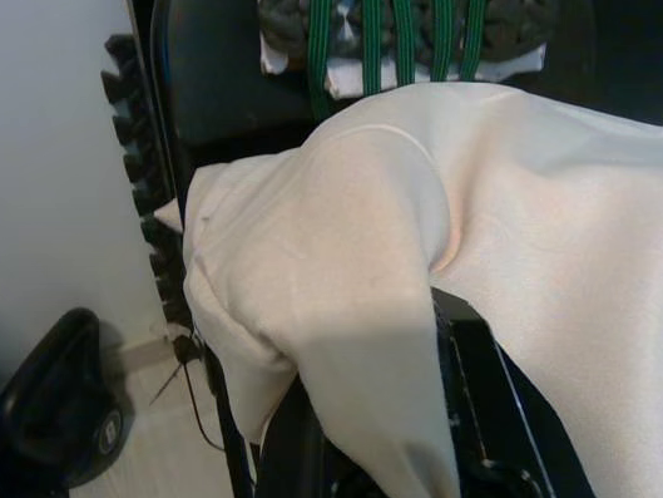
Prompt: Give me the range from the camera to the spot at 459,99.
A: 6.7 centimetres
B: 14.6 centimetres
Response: B

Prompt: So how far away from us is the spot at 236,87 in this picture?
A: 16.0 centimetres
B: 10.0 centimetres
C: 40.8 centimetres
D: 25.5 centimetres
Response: C

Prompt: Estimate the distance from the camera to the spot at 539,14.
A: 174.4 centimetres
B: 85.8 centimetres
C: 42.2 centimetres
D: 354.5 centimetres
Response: C

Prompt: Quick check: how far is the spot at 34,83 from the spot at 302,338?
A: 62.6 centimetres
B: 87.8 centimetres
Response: A

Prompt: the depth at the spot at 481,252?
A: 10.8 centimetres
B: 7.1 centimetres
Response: A

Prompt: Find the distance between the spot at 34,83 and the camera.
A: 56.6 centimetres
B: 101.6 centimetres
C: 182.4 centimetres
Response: A

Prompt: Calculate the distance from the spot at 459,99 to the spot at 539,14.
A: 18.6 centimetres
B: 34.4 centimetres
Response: B

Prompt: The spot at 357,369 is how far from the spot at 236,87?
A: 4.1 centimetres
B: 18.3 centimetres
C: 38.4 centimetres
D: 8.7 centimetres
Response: C

